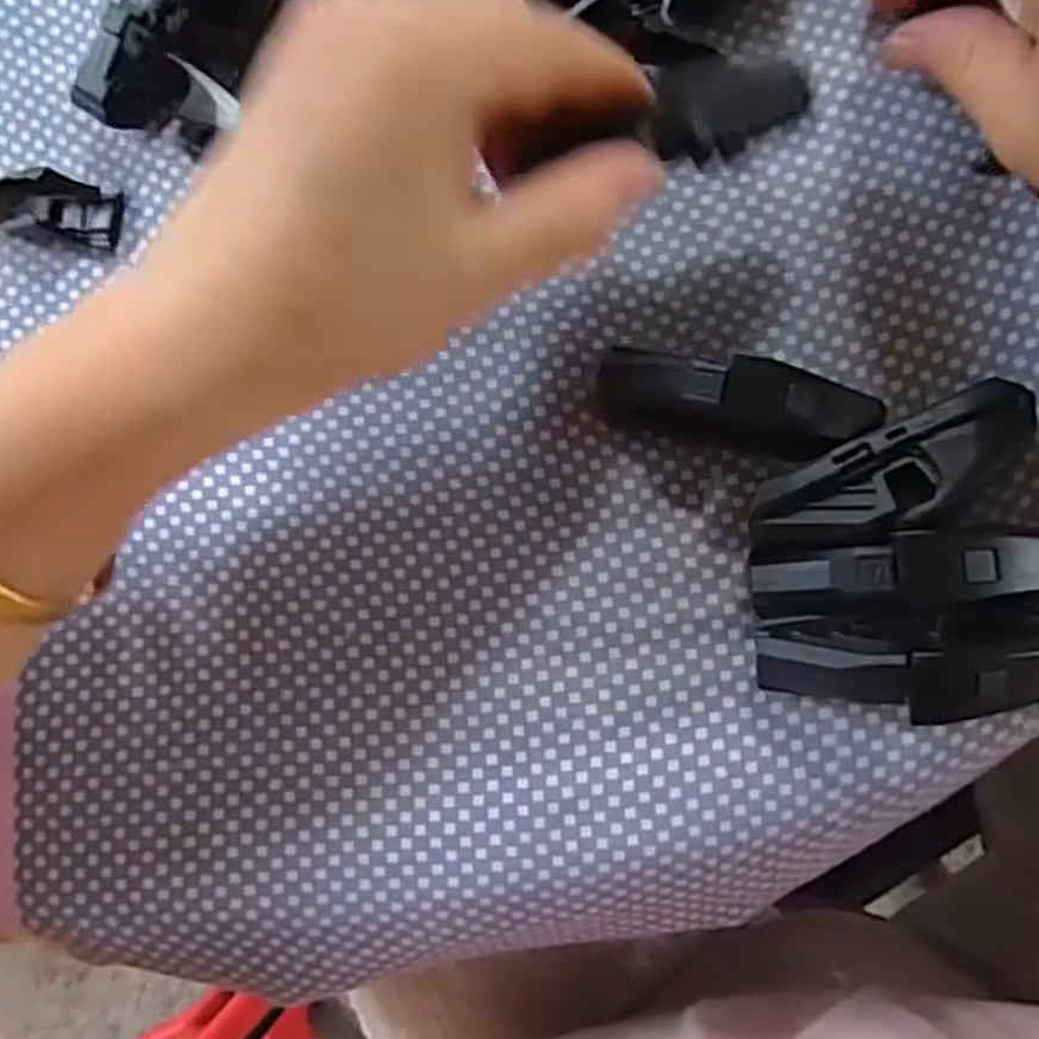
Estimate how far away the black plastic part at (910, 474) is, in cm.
22.9
